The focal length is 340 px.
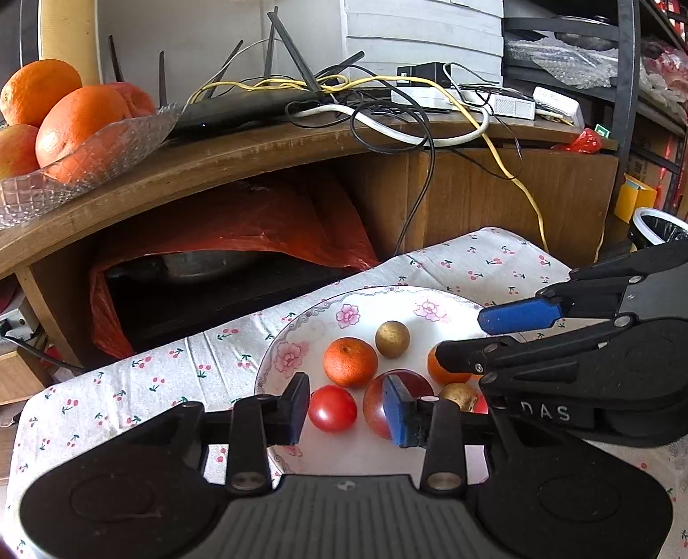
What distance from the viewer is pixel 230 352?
0.238m

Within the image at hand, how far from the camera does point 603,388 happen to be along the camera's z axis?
0.228ft

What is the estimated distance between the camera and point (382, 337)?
0.225m

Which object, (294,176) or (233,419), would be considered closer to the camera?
(233,419)

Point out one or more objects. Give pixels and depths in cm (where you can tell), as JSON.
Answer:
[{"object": "dark red fruit", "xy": [379, 405]}, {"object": "white plate", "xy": [294, 351], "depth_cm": 21.9}, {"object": "cherry-print cloth", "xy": [164, 374], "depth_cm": 21.9}, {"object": "red tomato", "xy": [332, 408], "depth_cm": 17.4}, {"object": "mandarin", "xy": [350, 363], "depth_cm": 19.9}, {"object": "brown round fruit", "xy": [393, 338], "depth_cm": 22.3}]

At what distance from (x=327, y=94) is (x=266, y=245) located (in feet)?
0.721

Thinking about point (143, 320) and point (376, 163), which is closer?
point (143, 320)

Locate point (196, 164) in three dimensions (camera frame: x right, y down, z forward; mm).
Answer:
(-107, -85, 218)

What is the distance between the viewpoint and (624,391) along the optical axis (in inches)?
2.49

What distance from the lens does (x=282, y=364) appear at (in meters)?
0.207

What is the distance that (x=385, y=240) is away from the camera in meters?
0.443

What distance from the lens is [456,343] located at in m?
0.162

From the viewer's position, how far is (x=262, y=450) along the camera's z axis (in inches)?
2.69

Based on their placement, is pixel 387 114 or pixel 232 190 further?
pixel 232 190

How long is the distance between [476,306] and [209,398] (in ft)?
0.669

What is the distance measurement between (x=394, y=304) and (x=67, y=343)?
311 millimetres

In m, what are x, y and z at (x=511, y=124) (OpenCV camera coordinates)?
(0.200, -0.191, 0.337)

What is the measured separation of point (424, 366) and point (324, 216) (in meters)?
0.283
